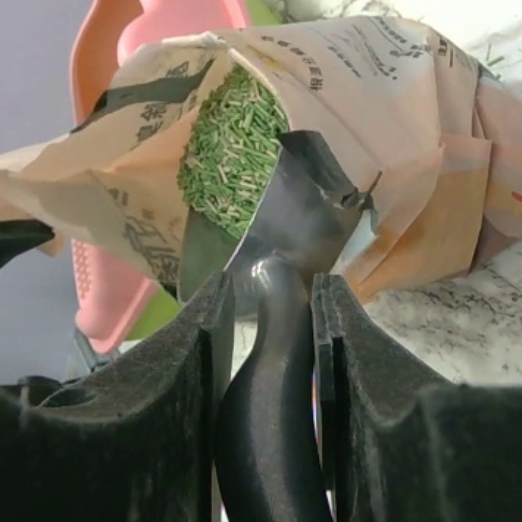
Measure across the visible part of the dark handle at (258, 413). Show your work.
Physical size: about 1.7 cm
Endpoints: (217, 419), (311, 407)
Size in pixels = sqrt((311 - 217)^2 + (419 - 407)^2) = 95 px
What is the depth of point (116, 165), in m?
0.232
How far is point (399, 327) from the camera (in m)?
0.354
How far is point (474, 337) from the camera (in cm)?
30.9
